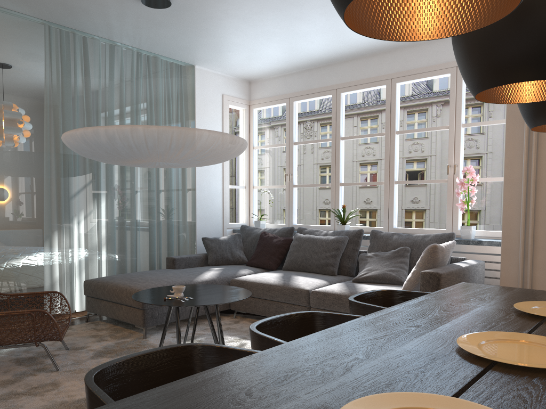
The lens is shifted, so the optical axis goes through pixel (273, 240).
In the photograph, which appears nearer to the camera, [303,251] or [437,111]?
[303,251]

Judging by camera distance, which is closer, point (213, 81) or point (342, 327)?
point (342, 327)

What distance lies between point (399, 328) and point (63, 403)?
77.4 inches

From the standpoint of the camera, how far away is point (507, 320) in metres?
1.75

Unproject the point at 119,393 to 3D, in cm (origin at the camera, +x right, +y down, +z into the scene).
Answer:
(-42, 42, 129)

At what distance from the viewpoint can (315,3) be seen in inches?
154

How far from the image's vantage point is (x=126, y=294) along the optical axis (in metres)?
3.99

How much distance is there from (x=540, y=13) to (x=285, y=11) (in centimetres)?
334

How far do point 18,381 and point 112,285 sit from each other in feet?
4.44

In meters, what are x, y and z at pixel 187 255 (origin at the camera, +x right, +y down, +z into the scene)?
(-0.95, 0.18, 5.26)

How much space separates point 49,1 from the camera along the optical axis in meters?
3.90

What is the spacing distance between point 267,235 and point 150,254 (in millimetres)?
1328

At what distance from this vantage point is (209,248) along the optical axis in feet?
17.7

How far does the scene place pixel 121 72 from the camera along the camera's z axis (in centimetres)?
489

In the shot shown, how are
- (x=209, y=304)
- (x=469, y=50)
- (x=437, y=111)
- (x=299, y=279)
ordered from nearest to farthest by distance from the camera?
(x=469, y=50) < (x=209, y=304) < (x=299, y=279) < (x=437, y=111)

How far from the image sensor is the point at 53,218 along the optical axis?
4423 mm

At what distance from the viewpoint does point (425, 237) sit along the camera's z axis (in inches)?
168

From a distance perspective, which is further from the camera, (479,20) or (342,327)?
(342,327)

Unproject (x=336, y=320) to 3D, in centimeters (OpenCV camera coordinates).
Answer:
(25, 32, 190)

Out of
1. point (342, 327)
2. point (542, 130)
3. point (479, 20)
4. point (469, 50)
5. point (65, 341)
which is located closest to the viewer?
point (479, 20)

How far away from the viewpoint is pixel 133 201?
507 cm

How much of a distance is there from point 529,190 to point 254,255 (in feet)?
9.29

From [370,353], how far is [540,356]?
473mm
